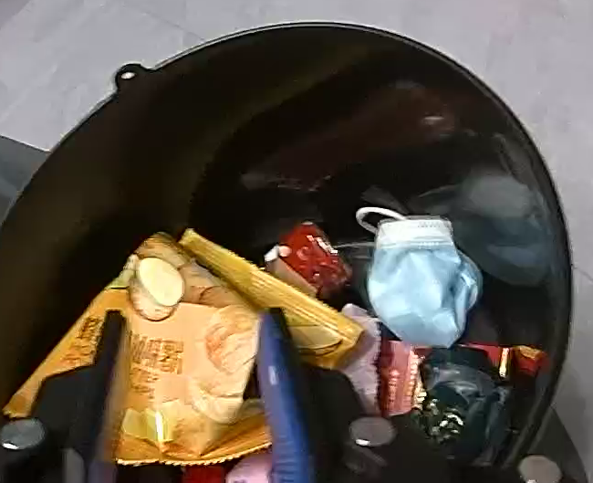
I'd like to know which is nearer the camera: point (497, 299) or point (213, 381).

point (213, 381)

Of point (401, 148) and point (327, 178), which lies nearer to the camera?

point (401, 148)

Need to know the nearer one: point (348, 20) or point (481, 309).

point (481, 309)

